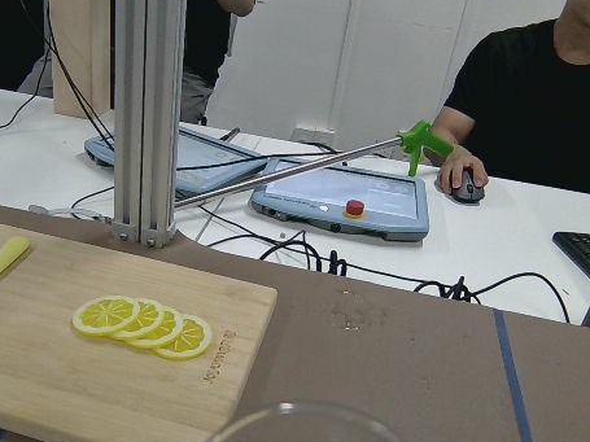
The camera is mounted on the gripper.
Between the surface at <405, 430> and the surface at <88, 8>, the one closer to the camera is the surface at <405, 430>.
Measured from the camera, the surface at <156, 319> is 52 centimeters away.
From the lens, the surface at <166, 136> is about 61 centimeters away.
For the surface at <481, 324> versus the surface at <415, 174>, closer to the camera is the surface at <481, 324>.
